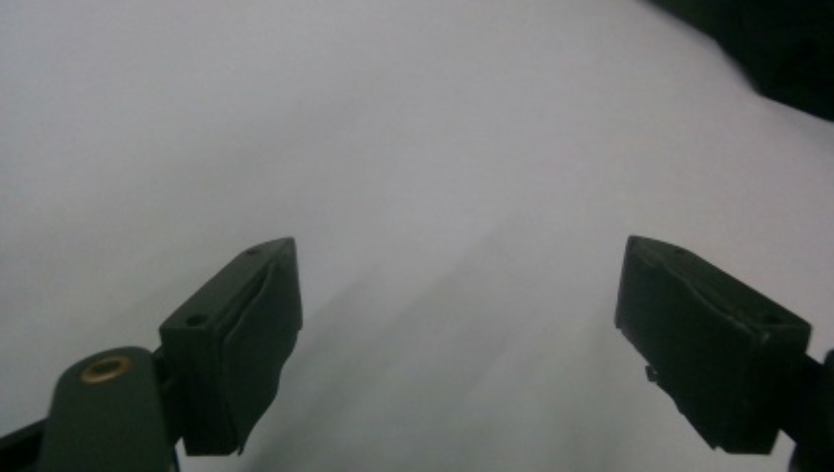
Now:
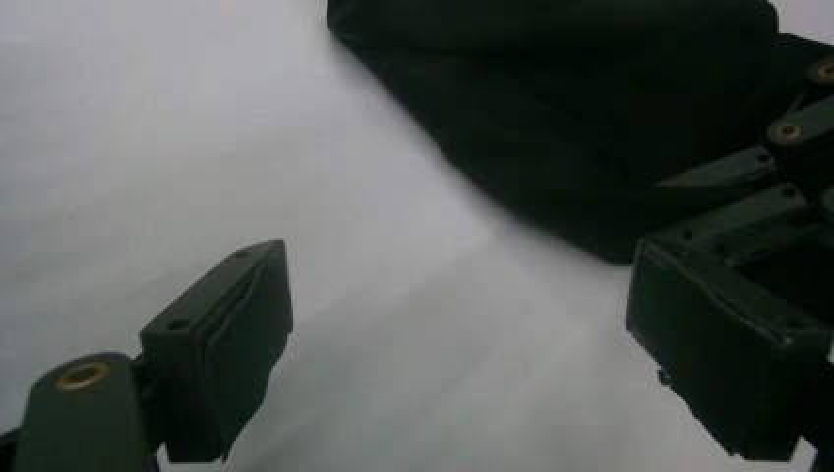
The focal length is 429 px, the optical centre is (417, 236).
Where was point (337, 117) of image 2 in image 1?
[263, 132]
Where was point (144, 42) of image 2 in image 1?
[40, 68]
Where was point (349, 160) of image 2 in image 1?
[278, 179]
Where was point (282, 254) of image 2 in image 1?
on the gripper
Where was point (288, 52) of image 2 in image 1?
[205, 65]
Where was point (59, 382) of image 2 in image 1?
on the gripper
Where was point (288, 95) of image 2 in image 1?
[207, 113]
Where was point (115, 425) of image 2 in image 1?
on the gripper
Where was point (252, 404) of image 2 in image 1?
on the gripper
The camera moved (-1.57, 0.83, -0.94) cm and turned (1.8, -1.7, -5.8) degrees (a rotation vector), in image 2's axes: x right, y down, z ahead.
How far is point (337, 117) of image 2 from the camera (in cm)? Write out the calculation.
Same point in image 1: (263, 132)
Lens distortion: small
With the camera's turn undone = (263, 132) rotated by (-1.8, 1.7, 5.8) degrees = (289, 133)
Disparity in x = 289 - 337 = -48 px
Pixels from centre = 289 - 417 = -128 px
Depth = (focal length × move right - pixels from centre × move ahead) / disparity = (429 × (-1.57) - (-128) × (-0.94)) / (-48) = (-673.53 - 120.32) / (-48) = -793.85 / (-48) = 16.5 cm
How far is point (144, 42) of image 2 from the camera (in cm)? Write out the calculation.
Same point in image 1: (40, 68)
Lens distortion: small
With the camera's turn undone = (40, 68) rotated by (-1.8, 1.7, 5.8) degrees = (84, 52)
Disparity in x = 84 - 144 = -60 px
Pixels from centre = 84 - 417 = -333 px
Depth = (focal length × move right - pixels from centre × move ahead) / disparity = (429 × (-1.57) - (-333) × (-0.94)) / (-60) = (-673.53 - 313.02) / (-60) = -986.55 / (-60) = 16.4 cm
